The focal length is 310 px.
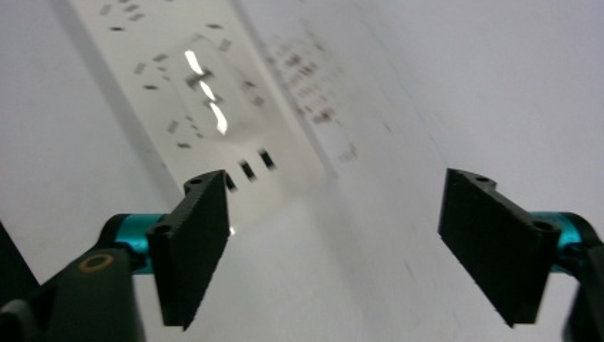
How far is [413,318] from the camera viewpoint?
0.747ft

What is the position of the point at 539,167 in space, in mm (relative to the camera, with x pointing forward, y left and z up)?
(229, -178, 3)

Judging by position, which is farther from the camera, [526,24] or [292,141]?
[526,24]

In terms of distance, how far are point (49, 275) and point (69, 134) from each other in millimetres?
103

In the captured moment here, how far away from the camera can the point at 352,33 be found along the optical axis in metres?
0.22

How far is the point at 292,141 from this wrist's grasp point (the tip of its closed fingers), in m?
0.09

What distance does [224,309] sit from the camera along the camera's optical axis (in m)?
0.23

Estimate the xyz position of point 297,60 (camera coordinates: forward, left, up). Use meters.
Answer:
(0.222, 0.003, 0.080)

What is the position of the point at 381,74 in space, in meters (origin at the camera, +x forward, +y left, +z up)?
(0.225, -0.058, 0.071)

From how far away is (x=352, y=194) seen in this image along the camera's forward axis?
225 mm

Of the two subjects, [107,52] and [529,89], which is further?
[529,89]

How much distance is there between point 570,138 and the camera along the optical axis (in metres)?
0.23

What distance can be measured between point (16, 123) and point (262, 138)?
0.18 m

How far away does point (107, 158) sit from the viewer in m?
0.22

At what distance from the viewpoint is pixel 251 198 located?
0.19m

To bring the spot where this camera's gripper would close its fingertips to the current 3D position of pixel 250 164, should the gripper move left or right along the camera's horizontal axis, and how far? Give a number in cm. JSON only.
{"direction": "left", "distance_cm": 4.1}

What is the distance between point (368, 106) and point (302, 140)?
2.49 inches

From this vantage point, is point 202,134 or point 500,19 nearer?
point 202,134

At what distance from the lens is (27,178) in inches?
8.61

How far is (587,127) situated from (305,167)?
0.713 ft

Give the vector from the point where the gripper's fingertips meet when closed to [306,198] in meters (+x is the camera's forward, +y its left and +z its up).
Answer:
(0.112, 0.005, -0.011)

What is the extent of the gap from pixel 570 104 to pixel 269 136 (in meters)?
0.23

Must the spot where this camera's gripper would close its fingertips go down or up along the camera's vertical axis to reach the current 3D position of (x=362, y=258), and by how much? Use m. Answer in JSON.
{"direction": "down", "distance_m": 0.055}

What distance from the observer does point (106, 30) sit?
190mm

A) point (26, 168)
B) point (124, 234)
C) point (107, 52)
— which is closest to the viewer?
point (124, 234)

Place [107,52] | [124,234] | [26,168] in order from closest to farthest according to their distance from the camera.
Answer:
1. [124,234]
2. [107,52]
3. [26,168]

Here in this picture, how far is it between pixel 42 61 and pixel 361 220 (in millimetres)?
254
